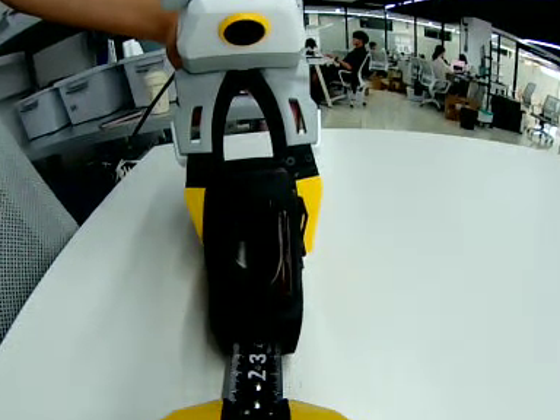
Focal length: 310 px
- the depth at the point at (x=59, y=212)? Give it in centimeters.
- 28.2 cm.
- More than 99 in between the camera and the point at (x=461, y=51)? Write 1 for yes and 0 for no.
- 1
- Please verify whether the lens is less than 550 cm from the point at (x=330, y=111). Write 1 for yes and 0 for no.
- 1
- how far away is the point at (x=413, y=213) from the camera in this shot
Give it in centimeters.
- 27.5 cm.
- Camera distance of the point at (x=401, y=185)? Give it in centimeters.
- 32.8 cm.
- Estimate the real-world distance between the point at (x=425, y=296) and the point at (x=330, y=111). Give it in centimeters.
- 402.0 cm.
